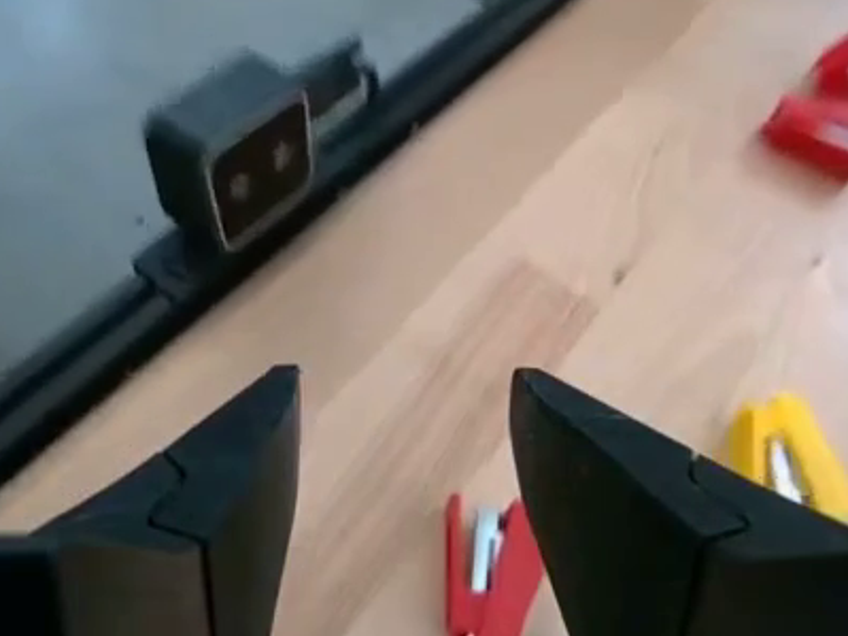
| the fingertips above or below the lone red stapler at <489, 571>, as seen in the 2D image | above |
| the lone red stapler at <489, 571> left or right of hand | right |
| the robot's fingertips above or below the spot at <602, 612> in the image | above |
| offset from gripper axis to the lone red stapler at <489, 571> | 0.025 metres right and 0.071 metres down |
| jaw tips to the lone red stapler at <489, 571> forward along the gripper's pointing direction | 0.038 metres |
